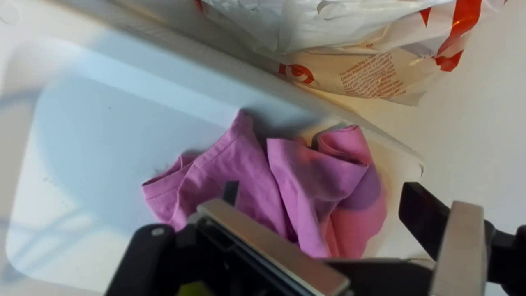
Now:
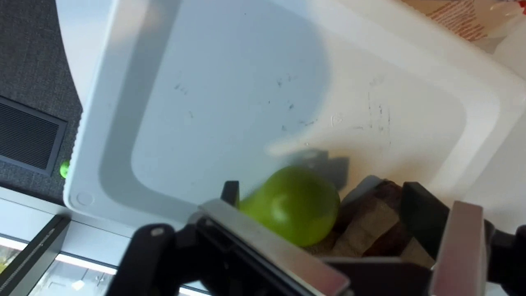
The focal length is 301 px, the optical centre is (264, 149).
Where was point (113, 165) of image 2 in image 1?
out of view
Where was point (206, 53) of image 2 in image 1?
[70, 145]
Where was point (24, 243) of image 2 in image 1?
out of view
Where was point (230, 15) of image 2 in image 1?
[90, 108]
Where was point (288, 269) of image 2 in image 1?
on the gripper
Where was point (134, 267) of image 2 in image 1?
on the gripper
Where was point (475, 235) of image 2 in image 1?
on the gripper
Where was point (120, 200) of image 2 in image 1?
out of view
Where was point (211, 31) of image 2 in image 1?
[72, 124]
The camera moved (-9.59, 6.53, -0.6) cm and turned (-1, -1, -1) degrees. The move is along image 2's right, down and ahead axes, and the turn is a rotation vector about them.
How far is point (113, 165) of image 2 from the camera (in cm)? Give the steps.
Same point in image 1: out of view, so can't triangulate
Estimated depth ≈ 25.0 cm
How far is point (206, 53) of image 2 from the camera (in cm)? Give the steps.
Same point in image 1: (70, 145)
Lens distortion: small
With the camera's turn undone = (70, 145) rotated by (1, 1, 1) degrees = (77, 137)
Shift in x = 77 - 206 = -129 px
Pixels from centre = 77 - 264 = -187 px
Depth = (focal length · move right - pixels from centre · move ahead) / shift = (301 · (-9.59) - (-187) · (-0.6)) / (-129) = (-2886.59 - 112.2) / (-129) = -2998.79 / (-129) = 23.2 cm
